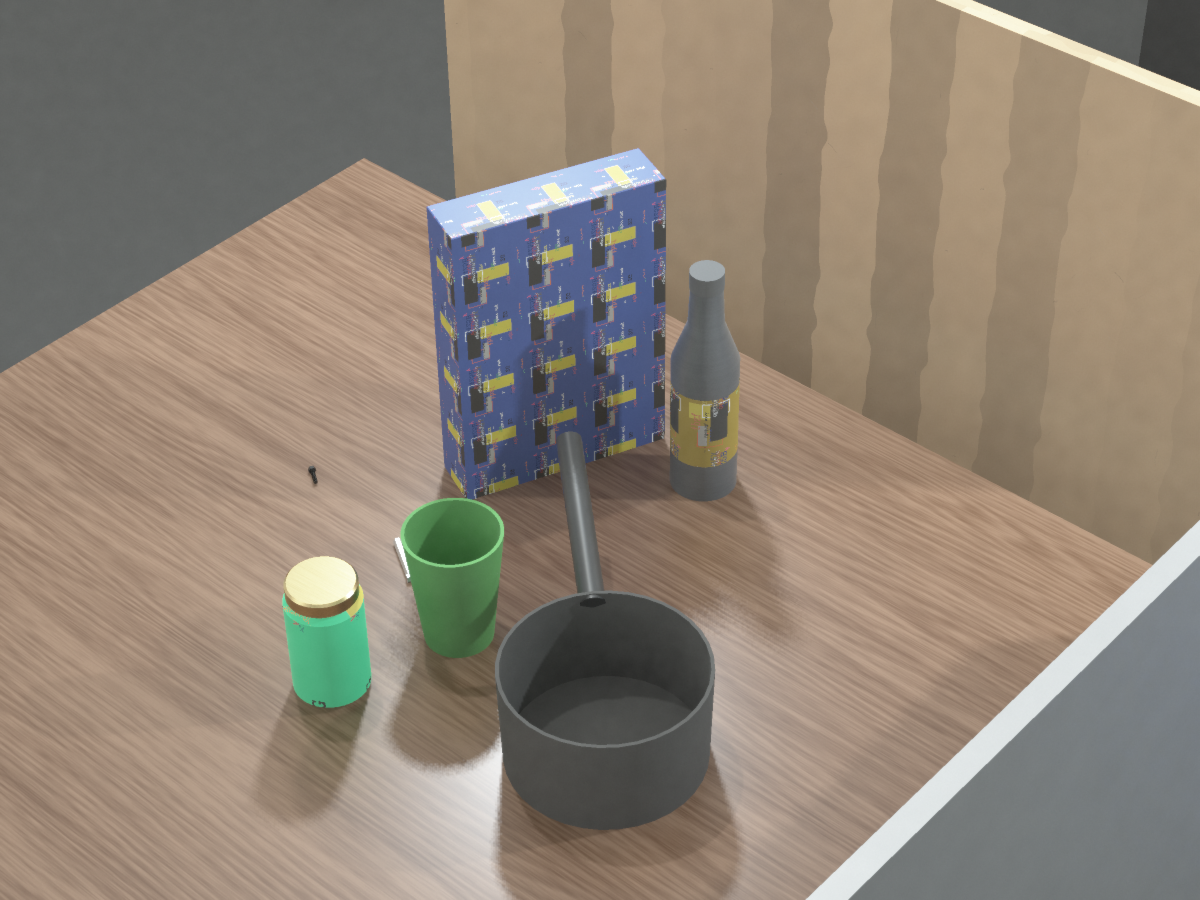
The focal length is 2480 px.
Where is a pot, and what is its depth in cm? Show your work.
Position in the image: (603, 691)
Opposite edges: (513, 626), (706, 638)
Size in pixels = √((706 - 513)² + (638 - 626)²) = 193 px
Real size ≈ 15.2 cm
Distance = focal length · real size / size in pixels = 2480 · 15.2 / 193 = 195.3 cm
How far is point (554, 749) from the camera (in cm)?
186.4
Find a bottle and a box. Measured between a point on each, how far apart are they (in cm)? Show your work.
Bottle: at (704, 393), depth ≈ 212.2 cm
Box: at (550, 319), depth ≈ 212.0 cm
Offset across the image ≈ 14.6 cm
Depth offset = 212.2 - 212.0 = 0.2 cm
Total distance = √(offset across the image² + depth offset²) = √(14.6² + 0.2²) = 14.6 cm
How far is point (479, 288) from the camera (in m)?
2.065
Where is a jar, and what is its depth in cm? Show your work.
Position in the image: (326, 632)
Opposite edges: (317, 557), (336, 706)
Size in pixels = √((336 - 317)² + (706 - 557)²) = 150 px
Real size ≈ 12.6 cm
Distance = focal length · real size / size in pixels = 2480 · 12.6 / 150 = 208.3 cm
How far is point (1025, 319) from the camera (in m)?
2.290
